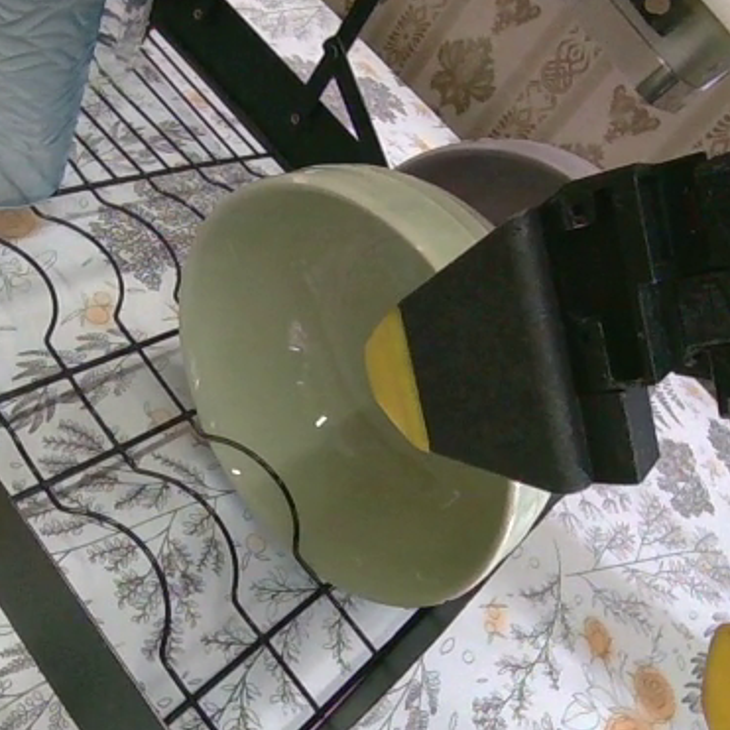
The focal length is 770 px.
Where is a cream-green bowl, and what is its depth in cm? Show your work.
Pixel: (296, 268)
Edge pixels: (310, 169), (403, 604)
Size in pixels = √((403 − 310)² + (604 − 169)²) = 445 px
True size ≈ 15.0 cm
Depth = focal length × true size ÷ size in pixels = 770 × 15.0 ÷ 445 = 26.0 cm
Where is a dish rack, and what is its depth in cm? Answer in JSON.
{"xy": [207, 664], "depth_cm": 28.5}
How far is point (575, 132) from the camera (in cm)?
66.9
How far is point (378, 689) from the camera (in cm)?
23.5
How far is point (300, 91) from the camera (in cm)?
43.6
